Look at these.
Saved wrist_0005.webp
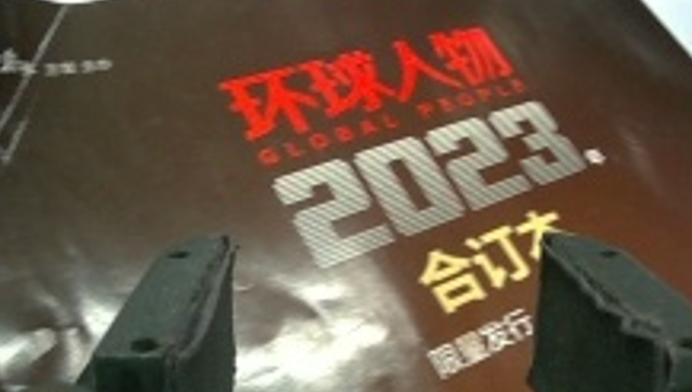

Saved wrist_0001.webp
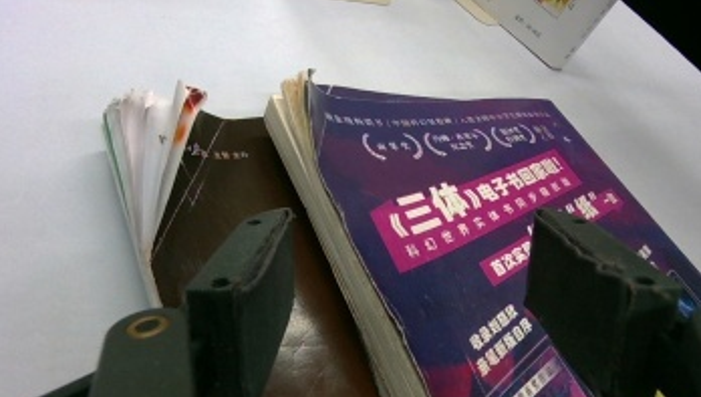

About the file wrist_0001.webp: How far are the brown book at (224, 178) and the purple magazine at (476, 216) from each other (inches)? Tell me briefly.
approx 4 inches
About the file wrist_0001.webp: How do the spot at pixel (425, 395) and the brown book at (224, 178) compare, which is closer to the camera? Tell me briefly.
It looks like the spot at pixel (425, 395) is nearer.
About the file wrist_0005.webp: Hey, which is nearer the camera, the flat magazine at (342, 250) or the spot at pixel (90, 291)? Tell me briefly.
The closer one is the spot at pixel (90, 291).
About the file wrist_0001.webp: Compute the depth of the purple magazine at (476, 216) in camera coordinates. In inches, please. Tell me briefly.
7 inches, roughly.
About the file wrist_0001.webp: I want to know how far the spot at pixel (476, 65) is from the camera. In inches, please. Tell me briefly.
12 inches or so.
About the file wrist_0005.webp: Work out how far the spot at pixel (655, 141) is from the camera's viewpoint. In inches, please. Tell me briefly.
I'd estimate 7 inches.
